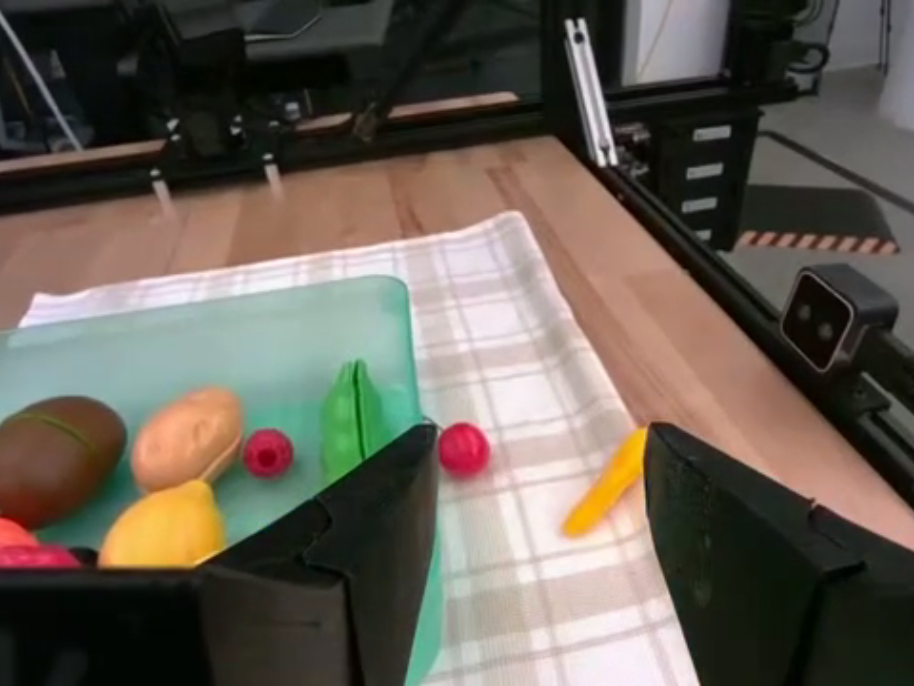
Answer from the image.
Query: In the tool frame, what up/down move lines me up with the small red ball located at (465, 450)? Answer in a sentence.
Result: Move the gripper 8.8 cm down.
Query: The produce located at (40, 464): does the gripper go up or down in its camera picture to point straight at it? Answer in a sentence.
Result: Move the hand down.
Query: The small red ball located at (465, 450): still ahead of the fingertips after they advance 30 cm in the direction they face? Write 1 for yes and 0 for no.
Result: 0
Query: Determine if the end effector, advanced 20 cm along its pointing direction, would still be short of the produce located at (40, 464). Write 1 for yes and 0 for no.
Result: 0
